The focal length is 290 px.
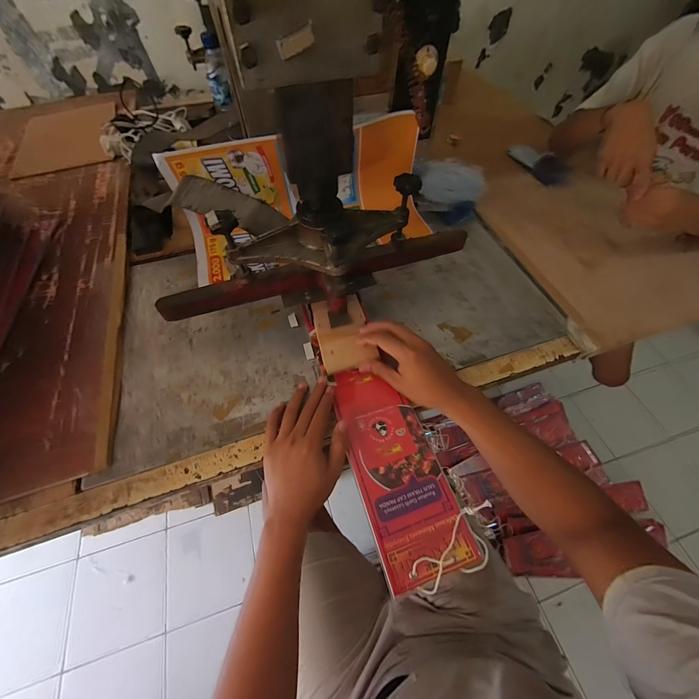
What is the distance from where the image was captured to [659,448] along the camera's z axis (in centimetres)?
137.6

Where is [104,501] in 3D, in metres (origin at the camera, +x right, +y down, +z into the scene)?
(-0.303, 0.188, 0.363)

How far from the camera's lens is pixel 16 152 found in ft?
2.598

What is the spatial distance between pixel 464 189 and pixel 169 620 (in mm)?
1582

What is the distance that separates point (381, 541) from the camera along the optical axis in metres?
0.333

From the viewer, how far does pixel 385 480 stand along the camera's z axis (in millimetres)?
368

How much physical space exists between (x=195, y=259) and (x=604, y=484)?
157.3cm

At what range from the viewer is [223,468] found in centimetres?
38.2

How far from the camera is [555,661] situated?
391 millimetres

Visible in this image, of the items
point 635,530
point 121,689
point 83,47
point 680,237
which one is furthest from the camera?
point 83,47

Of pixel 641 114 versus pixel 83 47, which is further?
pixel 83 47

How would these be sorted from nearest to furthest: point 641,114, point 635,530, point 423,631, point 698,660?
point 698,660 → point 635,530 → point 423,631 → point 641,114

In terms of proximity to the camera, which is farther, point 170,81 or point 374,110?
point 170,81

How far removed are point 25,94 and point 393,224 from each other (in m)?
1.772

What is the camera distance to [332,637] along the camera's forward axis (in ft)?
1.505

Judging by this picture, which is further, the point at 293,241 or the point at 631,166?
the point at 631,166

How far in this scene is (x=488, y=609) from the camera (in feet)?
1.431

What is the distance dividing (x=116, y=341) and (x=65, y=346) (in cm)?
7.2

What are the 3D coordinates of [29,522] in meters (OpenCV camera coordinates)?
(-0.386, 0.209, 0.353)

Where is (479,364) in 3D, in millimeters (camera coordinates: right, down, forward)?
(203, 23, 460)

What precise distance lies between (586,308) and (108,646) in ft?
5.425

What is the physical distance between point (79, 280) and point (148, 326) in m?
0.182

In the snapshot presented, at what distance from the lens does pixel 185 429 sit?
402 mm
